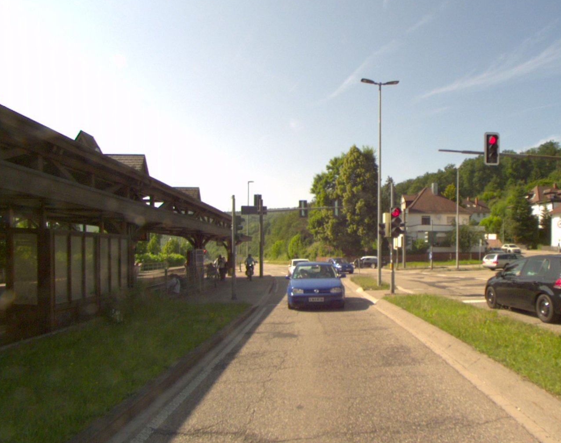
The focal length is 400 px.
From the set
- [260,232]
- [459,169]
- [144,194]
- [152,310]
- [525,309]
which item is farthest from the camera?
[459,169]

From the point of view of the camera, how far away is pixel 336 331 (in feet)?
28.5

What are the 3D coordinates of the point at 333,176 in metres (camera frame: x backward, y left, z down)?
(-60.66, -8.47, -6.71)

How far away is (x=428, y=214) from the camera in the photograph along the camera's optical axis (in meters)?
59.6

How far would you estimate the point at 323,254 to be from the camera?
75737 millimetres

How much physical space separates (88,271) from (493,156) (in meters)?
14.8

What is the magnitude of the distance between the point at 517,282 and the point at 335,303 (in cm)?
508

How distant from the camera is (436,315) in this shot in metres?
8.82

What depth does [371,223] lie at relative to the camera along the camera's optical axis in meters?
53.4

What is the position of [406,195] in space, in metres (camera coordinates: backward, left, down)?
(-64.08, -21.15, -4.25)

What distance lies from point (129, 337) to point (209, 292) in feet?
38.2

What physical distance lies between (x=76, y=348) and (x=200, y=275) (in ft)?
36.9

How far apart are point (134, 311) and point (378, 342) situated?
673cm

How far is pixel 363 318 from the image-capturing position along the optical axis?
10199 mm

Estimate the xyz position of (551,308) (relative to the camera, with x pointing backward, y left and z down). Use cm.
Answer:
(-723, -549, 174)

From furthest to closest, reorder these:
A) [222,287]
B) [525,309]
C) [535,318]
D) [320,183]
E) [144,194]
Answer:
[320,183] > [222,287] > [144,194] > [535,318] > [525,309]

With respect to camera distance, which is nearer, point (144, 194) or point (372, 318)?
point (372, 318)

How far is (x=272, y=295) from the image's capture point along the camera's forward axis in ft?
58.7

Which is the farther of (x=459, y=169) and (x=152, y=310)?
(x=459, y=169)

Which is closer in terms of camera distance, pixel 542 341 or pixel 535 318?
pixel 542 341

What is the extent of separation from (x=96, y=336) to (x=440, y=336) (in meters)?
6.93

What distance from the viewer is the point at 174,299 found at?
15.6 metres

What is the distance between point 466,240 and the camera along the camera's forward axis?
50268 mm
